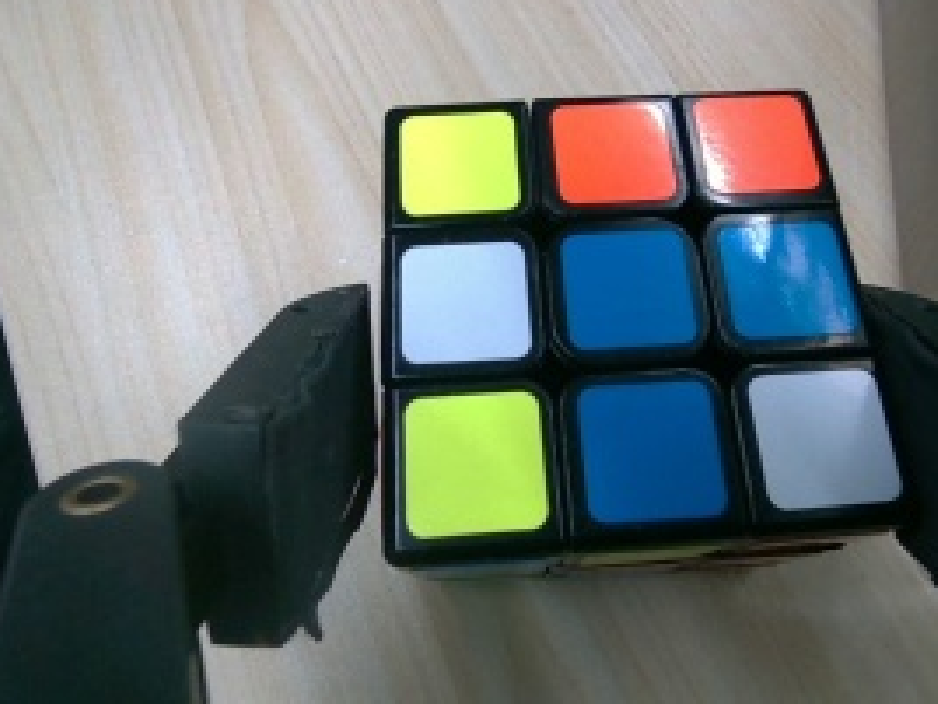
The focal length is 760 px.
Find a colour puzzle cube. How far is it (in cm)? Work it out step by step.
Location: (635, 411)
Endpoints: (382, 342), (861, 324)
Apparent span = √((861 − 382)² + (342 − 324)²) = 479 px
True span ≈ 5.5 cm
Depth = focal length × true span ÷ apparent span = 760 × 5.5 ÷ 479 = 8.7 cm
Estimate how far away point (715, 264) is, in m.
0.090
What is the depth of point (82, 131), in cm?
16.3
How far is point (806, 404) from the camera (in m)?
0.084
